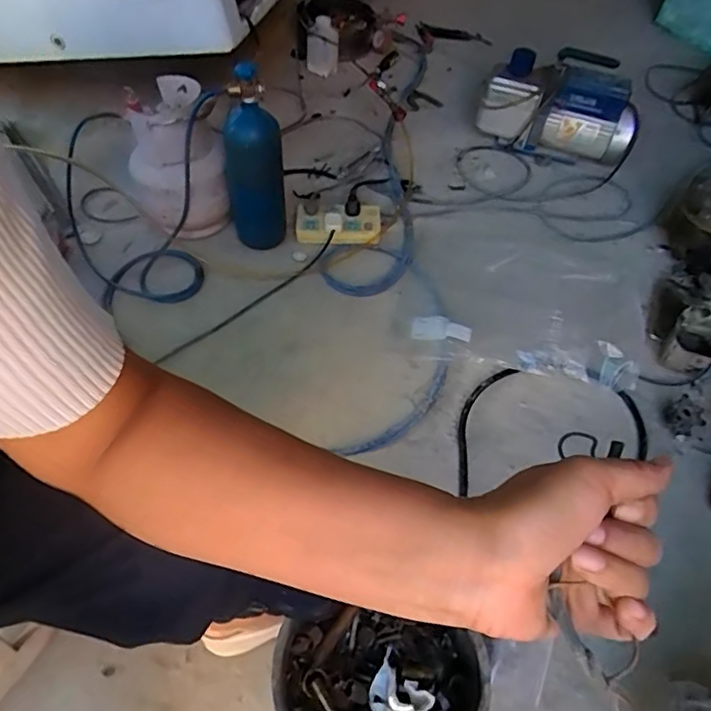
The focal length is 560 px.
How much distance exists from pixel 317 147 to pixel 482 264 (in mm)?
591

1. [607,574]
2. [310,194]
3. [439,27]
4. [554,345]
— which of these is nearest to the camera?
[607,574]

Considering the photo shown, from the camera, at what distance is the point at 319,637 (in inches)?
26.97

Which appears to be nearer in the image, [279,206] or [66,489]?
[66,489]

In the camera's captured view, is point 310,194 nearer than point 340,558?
No

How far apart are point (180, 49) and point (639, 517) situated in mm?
1210

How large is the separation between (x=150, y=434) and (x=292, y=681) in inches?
20.71

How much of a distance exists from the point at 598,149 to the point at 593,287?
17.85 inches

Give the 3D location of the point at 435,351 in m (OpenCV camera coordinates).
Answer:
(0.149, -0.007, 1.031)

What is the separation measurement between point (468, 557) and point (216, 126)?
110.8cm

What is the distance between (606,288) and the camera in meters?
1.104

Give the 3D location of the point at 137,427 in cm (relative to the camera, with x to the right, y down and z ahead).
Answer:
(-11.6, 3.8, 29.6)

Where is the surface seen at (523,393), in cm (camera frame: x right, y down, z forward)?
(29.6, 6.8, 98.3)

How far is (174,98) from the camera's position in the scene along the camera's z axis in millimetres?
1053

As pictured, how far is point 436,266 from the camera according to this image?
1153 millimetres

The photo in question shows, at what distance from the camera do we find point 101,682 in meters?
0.697

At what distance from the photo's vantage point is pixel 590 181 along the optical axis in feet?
4.532

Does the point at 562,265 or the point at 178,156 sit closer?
the point at 178,156

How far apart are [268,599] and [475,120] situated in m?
1.295

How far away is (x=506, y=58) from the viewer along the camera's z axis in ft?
4.505

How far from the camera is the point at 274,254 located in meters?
1.186

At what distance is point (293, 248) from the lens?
1.194 m

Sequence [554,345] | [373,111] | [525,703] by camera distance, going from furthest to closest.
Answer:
[373,111] → [554,345] → [525,703]
